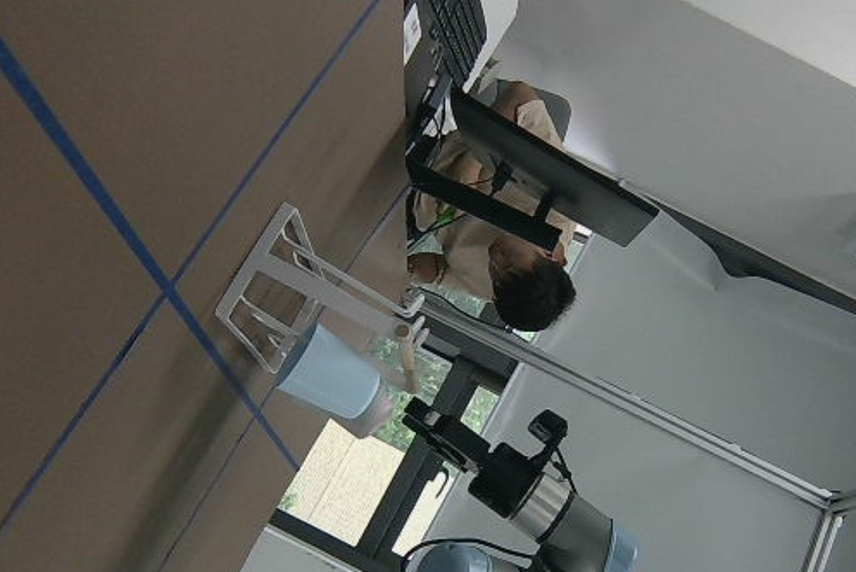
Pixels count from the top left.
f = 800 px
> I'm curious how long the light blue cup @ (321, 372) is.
In the real world, the longest dimension of the light blue cup @ (321, 372) is about 3.6in.
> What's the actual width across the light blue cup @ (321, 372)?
The width of the light blue cup @ (321, 372) is 2.5in.
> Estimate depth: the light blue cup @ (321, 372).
The distance between the lens and the light blue cup @ (321, 372) is 30.3in.
